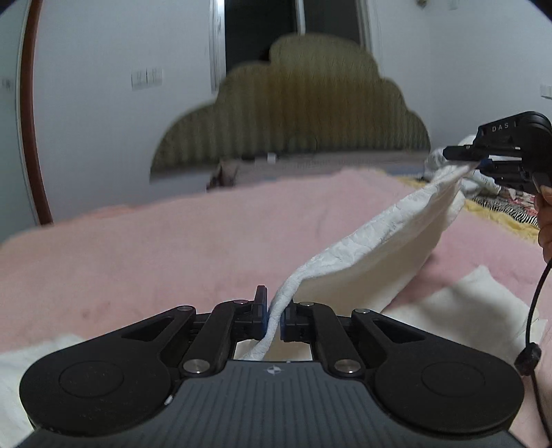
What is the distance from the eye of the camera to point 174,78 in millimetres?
1160

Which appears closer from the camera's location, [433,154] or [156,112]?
[433,154]

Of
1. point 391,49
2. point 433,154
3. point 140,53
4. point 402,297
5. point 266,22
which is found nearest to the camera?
point 402,297

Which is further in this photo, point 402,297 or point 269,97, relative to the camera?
point 269,97

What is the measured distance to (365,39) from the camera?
1374 millimetres

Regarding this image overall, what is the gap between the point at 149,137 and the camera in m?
1.24

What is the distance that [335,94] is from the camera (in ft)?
4.77

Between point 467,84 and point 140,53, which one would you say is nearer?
point 140,53

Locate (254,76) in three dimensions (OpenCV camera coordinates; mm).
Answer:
(-112, -868, 1273)

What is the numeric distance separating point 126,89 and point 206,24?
1.918ft

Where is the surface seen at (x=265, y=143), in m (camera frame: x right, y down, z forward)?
(-0.047, -0.501, 1.444)

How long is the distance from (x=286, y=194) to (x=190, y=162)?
865mm

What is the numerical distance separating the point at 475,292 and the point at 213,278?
1.248 feet

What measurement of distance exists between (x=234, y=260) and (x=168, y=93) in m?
1.23

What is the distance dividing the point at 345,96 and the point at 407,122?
624 mm

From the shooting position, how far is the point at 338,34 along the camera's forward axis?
1340 millimetres

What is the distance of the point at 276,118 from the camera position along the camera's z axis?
55.39 inches

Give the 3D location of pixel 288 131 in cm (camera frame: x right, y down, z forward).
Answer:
(8.7, -58.8, 146.1)

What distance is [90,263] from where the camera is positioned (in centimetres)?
38.3

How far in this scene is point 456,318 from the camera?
0.794 ft

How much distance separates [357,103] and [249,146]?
801mm

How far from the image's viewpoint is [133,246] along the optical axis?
0.45 meters

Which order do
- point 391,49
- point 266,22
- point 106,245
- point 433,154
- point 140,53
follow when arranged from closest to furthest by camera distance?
point 106,245 < point 433,154 < point 140,53 < point 266,22 < point 391,49
